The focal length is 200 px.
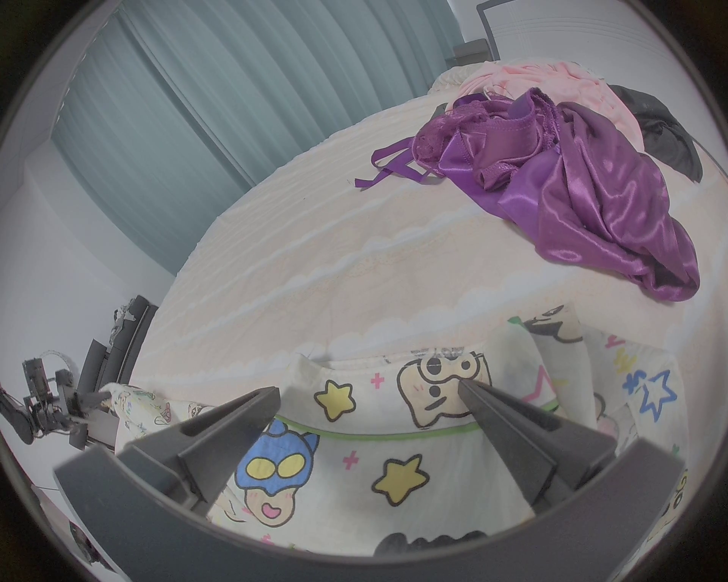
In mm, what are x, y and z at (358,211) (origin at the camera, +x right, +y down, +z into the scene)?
(-6, -86, 203)

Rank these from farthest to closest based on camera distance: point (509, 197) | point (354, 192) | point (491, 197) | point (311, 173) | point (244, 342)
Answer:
point (311, 173) → point (354, 192) → point (244, 342) → point (491, 197) → point (509, 197)

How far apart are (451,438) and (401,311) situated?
0.070m

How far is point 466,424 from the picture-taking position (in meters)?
0.066

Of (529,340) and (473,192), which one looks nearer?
(529,340)

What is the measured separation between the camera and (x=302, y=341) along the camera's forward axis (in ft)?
0.437

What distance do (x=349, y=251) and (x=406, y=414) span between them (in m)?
0.131

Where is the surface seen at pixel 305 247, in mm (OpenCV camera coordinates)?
(-65, -49, 210)

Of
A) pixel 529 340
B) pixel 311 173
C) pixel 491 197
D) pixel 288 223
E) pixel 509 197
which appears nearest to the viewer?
pixel 529 340

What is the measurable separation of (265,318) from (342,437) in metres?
0.127

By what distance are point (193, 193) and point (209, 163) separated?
11.79 inches

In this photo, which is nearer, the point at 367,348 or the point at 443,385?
the point at 443,385

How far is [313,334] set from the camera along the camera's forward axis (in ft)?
0.435

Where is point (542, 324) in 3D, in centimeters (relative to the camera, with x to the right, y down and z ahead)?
(8.5, 1.6, 7.3)

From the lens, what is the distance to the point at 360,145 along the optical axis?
407 mm

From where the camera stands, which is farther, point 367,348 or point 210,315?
point 210,315

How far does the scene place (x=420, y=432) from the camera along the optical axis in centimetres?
7.2

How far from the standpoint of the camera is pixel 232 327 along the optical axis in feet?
0.622

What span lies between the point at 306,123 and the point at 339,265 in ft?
4.364

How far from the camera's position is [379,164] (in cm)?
25.8

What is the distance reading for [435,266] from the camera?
0.392 ft

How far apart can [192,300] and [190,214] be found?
158.1cm

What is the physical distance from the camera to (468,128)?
135 millimetres
